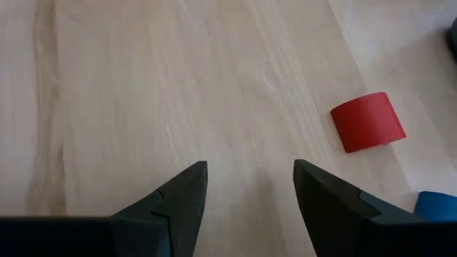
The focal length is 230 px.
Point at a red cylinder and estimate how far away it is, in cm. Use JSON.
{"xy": [368, 122], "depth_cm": 13.2}
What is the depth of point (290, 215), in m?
0.119
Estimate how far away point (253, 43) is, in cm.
14.9
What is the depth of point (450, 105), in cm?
18.0
